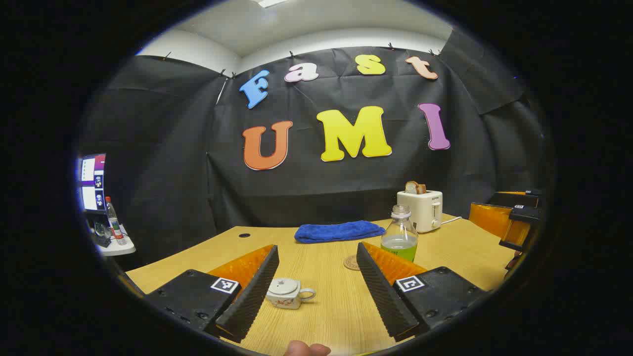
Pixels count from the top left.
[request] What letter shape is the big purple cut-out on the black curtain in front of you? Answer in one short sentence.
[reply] It is shaped like a capital letter I.
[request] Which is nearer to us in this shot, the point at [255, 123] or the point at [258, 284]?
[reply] the point at [258, 284]
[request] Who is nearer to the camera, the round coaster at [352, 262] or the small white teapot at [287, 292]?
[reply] the small white teapot
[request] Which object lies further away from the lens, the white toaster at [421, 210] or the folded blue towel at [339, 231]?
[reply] the folded blue towel
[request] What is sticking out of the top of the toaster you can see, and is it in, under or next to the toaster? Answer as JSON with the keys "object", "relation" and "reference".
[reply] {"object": "bread", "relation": "in", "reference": "toaster"}
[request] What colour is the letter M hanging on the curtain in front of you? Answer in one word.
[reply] Yellow
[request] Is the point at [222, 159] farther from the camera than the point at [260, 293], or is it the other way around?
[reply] the point at [222, 159]
